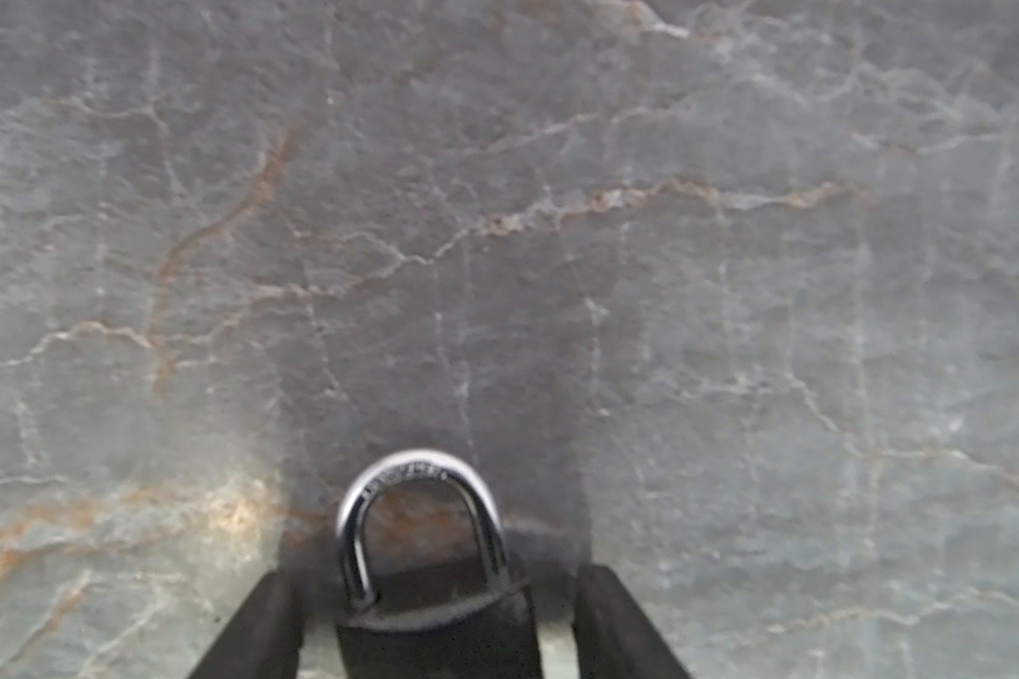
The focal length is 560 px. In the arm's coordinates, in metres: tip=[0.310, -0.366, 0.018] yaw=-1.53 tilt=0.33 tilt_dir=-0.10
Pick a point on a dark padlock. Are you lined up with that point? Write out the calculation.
Dark padlock: pixel (442, 659)
Where the gripper would land: (422, 610)
Error right in the image ≈ 0.003 m
Error up in the image ≈ -0.002 m
Image right, in the arm's axes = (cos(yaw), sin(yaw)) = (cos(-1.53), sin(-1.53)) = (0.041, -0.999)
Image up, in the arm's axes = (-sin(yaw), cos(yaw)) = (0.999, 0.041)
Move = error right × image right + error up × image up = 0.003 × (0.041, -0.999) + (-0.002) × (0.999, 0.041) = (-0.002, -0.003) m
New position = tip + move = (0.310, -0.366) + (-0.002, -0.003) = (0.308, -0.369) m
Length of the move = √((-0.002)² + (-0.003)²) = 0.004 m
Lined up (within 0.02 m)? 0.004 < 0.02, so yes
